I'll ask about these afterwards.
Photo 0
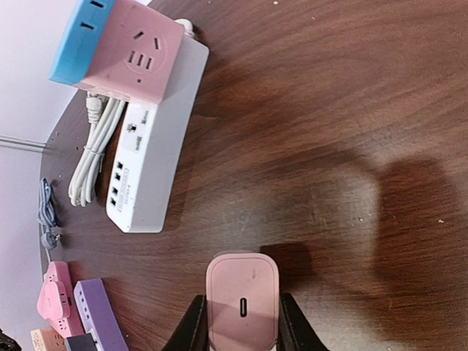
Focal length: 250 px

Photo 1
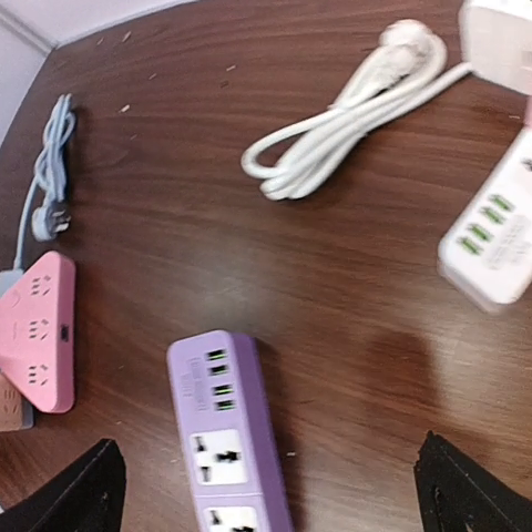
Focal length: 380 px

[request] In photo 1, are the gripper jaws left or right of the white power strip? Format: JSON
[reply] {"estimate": "left"}
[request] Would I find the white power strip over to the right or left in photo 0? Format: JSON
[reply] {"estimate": "left"}
